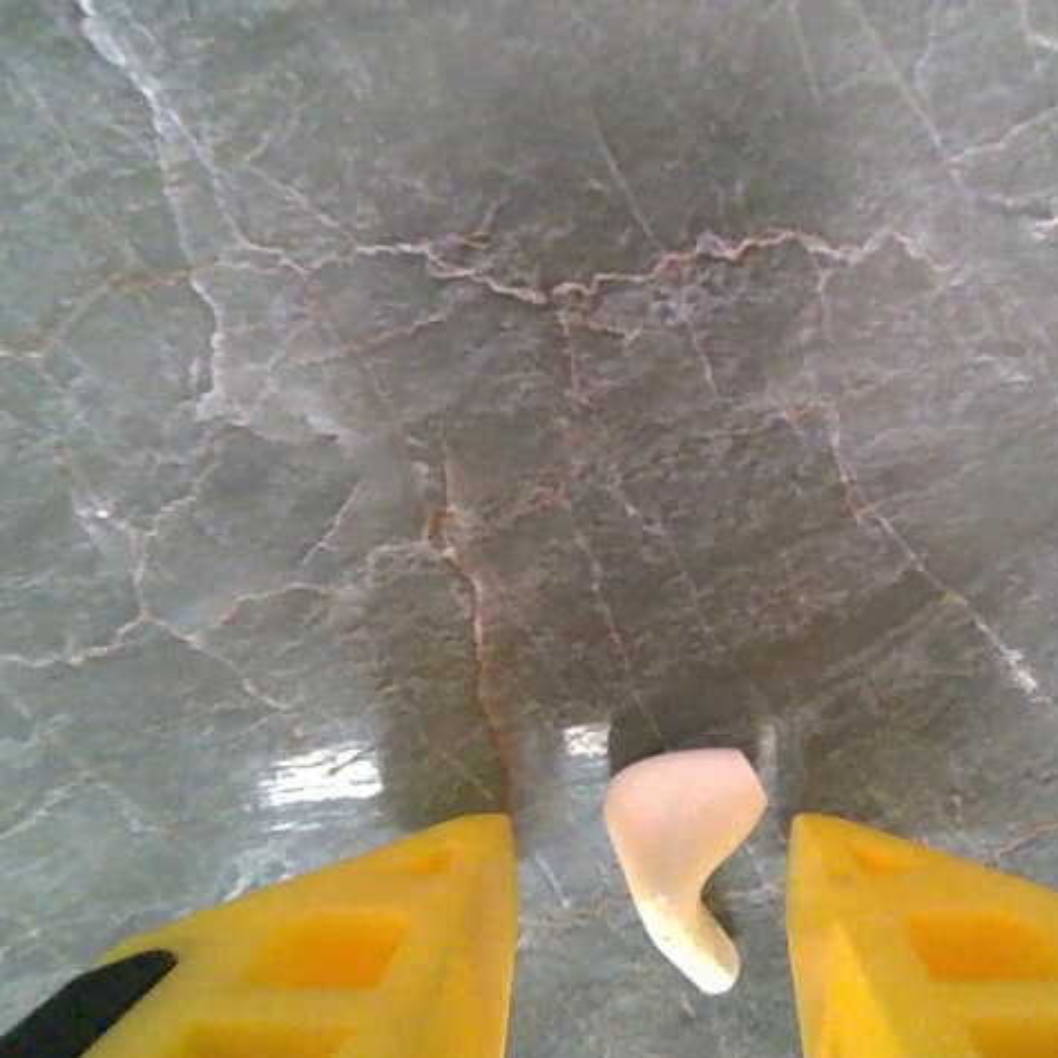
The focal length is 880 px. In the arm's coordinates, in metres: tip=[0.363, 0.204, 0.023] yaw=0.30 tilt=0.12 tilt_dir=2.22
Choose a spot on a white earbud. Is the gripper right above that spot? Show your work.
White earbud: at (681, 858)
Where the gripper would land: (655, 856)
Offset right in the image ≈ 0.003 m
Offset up in the image ≈ 0.001 m
Image right, in the arm's axes = (cos(yaw), sin(yaw)) = (cos(0.30), sin(0.30)) = (0.955, 0.296)
Image up, in the arm's axes = (-sin(yaw), cos(yaw)) = (-0.296, 0.955)
Move = offset right × image right + offset up × image up = 0.003 × (0.955, 0.296) + 0.001 × (-0.296, 0.955) = (0.003, 0.002) m
Goal = tip + move = (0.363, 0.204) + (0.003, 0.002) = (0.366, 0.206) m
Length of the move = √(0.003² + 0.002²) = 0.004 m
Lined up (within 0.02 m)? 0.004 < 0.02, so yes
